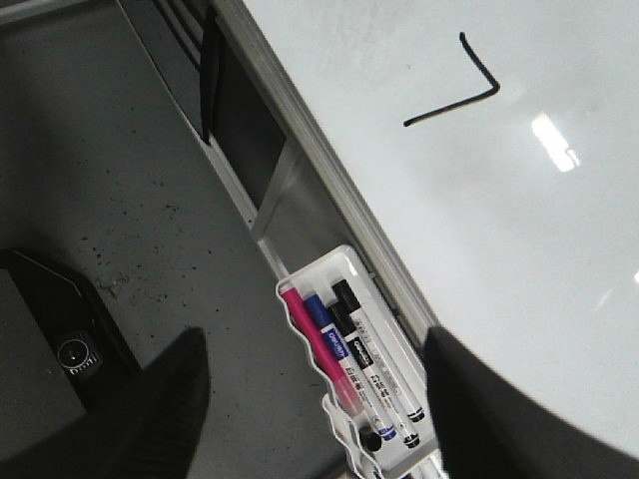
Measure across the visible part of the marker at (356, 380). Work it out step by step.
Real span: about 14.2 cm
Edge pixels: (308, 297), (390, 438)
Span in the image = sqrt((390 - 308)^2 + (438 - 297)^2) = 163 px
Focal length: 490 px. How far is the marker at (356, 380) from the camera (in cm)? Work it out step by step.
Distance = focal length * real span / span in the image = 490 * 14.2 / 163 = 42.7 cm
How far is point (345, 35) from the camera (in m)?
0.305
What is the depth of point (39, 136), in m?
1.096
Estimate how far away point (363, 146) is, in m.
0.312
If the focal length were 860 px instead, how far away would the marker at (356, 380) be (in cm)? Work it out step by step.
Distance = focal length * real span / span in the image = 860 * 14.2 / 163 = 74.9 cm
